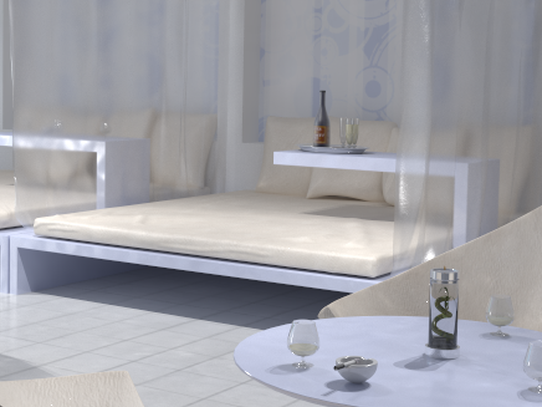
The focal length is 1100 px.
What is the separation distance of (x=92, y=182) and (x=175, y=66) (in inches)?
40.4

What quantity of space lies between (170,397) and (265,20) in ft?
12.8

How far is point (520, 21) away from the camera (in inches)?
212

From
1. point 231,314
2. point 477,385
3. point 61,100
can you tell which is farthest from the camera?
point 61,100

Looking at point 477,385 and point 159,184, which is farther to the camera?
point 159,184

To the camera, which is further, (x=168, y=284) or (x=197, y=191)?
(x=197, y=191)

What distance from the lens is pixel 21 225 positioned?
600cm

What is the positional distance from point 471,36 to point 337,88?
2.20m

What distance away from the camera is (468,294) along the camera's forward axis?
3.50 metres

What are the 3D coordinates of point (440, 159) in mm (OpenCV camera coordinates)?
(724, -187, 4714)

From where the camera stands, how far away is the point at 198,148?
699 centimetres

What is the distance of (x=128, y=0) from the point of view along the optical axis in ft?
20.6

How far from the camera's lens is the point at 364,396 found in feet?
6.85

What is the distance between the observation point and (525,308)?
342 centimetres

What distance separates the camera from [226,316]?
5235 mm

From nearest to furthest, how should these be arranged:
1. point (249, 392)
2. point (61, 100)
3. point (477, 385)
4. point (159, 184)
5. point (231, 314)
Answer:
point (477, 385) < point (249, 392) < point (231, 314) < point (61, 100) < point (159, 184)

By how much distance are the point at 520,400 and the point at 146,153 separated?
15.4 ft

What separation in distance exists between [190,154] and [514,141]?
2290 mm

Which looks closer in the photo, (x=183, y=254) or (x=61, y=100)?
(x=183, y=254)

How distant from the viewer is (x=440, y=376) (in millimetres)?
2239

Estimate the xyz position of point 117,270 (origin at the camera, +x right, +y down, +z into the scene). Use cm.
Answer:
(-88, 38, 631)

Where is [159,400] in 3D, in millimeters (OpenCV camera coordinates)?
(-389, 684, 3874)

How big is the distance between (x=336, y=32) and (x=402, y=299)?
3.81 m
